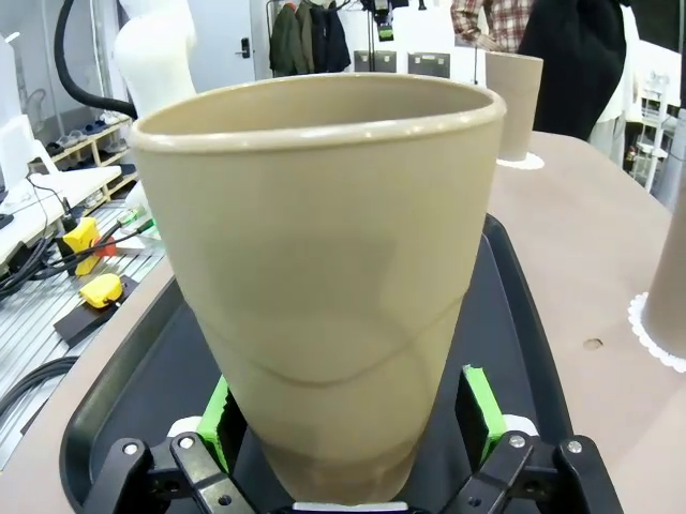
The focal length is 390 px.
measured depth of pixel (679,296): 18.6 cm
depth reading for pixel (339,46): 314.0 cm
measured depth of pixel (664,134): 208.5 cm
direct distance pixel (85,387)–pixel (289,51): 367.7 cm
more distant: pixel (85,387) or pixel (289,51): pixel (289,51)
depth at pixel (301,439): 9.5 cm
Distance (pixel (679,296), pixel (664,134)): 308.2 cm
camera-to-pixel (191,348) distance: 23.7 cm
